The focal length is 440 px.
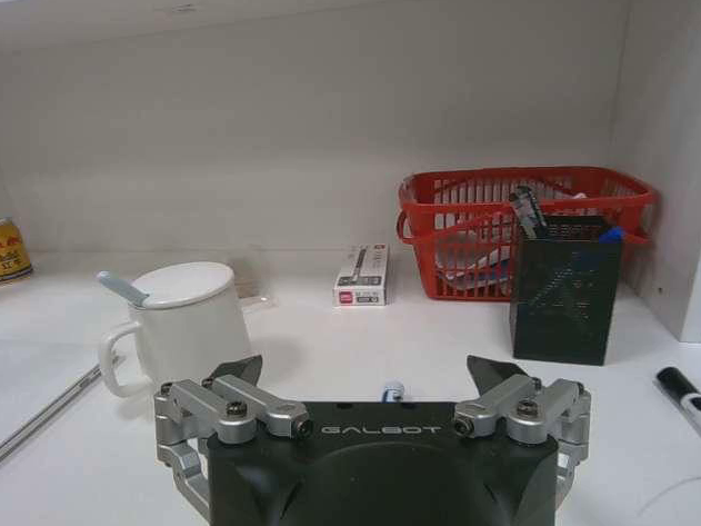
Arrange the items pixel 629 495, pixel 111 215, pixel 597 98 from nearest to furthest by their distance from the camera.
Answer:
pixel 629 495 < pixel 597 98 < pixel 111 215

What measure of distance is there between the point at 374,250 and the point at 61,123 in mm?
544

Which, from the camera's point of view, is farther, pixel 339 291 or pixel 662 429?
pixel 339 291

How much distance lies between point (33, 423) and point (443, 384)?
0.326 m

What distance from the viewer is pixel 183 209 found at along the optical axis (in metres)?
0.694

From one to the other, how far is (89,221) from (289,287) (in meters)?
0.431

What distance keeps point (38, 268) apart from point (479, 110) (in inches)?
28.47

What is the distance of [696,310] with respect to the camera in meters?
0.367

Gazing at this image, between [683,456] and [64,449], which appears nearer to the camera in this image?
[683,456]

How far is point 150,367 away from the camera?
0.336 m

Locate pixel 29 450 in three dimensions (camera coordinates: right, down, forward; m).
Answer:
(-0.239, 0.140, 0.316)

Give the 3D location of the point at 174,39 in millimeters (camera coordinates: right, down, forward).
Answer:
(-244, -311, 596)

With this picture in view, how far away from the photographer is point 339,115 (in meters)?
0.589

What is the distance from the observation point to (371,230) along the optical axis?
25.27 inches

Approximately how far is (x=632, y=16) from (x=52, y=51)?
0.775 meters

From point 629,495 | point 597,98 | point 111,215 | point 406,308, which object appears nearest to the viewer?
point 629,495

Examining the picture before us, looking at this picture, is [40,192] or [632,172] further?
[40,192]

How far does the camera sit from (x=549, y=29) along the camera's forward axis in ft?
1.664

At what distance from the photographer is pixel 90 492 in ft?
0.913

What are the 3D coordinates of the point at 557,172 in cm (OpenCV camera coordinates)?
(26.4, -11.5, 55.6)

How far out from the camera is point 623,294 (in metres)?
0.467

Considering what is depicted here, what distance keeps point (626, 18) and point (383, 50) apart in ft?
0.902

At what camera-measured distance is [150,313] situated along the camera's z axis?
318 millimetres
